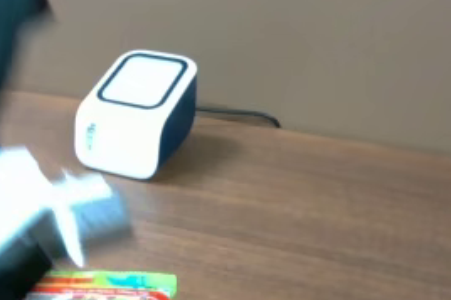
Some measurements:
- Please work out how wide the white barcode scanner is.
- around 10.8 cm
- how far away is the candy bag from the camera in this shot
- around 32.4 cm
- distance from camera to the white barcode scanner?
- around 50.1 cm
